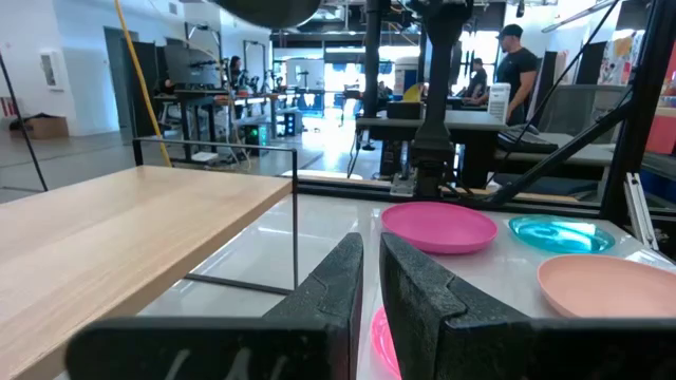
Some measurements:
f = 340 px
sensor-to-pixel (299, 259) distance (inches): 20.6
foreground pick, pixel (173, 240) vs pixel (485, 164): pixel (173, 240)
est. distance pixel (266, 181) to pixel (369, 235) (inches): 11.0
far object pixel (281, 80) vs pixel (266, 181): pixel (281, 80)
pixel (369, 235) depth from viewpoint (inches): 23.9
spatial distance pixel (173, 240) to pixel (299, 259) (inches): 11.9
depth at pixel (311, 225) (inches): 25.6
